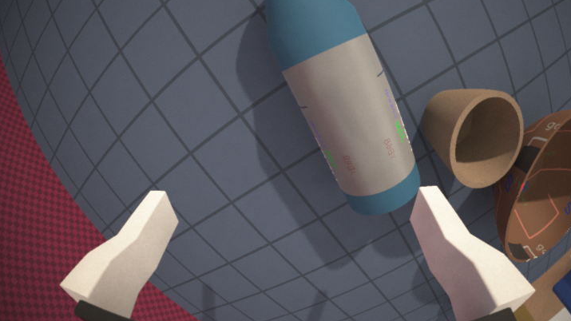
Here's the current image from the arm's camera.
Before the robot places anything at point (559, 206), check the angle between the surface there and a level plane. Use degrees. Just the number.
62
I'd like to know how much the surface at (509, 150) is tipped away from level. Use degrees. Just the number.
85
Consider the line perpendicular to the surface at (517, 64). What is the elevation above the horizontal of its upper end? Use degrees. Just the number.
90
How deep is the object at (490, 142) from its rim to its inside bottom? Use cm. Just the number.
4.6
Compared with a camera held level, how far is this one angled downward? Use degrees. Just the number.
67
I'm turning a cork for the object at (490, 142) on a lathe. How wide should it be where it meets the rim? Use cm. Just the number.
5.2
